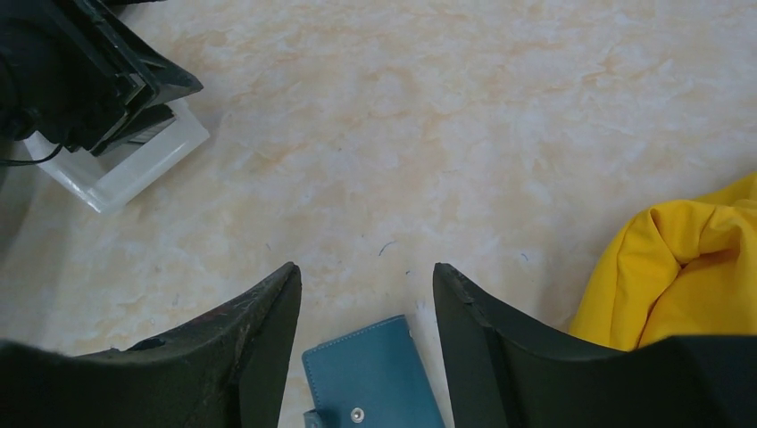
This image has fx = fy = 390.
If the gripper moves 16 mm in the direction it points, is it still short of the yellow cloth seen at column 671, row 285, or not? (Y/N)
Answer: Y.
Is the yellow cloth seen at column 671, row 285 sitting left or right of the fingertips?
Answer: Right.
